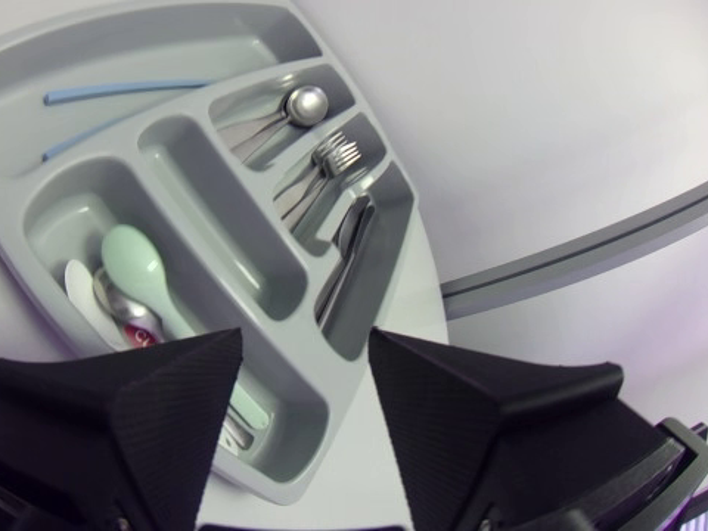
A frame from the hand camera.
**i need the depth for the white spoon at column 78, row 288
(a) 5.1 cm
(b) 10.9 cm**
b

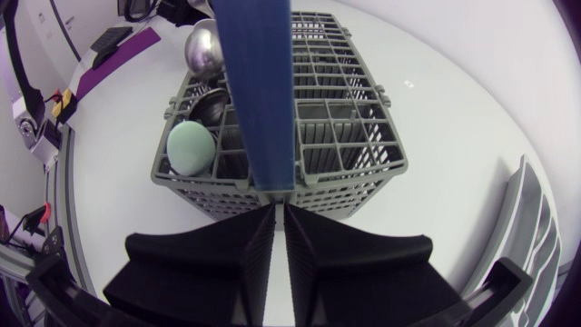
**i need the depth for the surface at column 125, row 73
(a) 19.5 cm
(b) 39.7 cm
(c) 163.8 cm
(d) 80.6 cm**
b

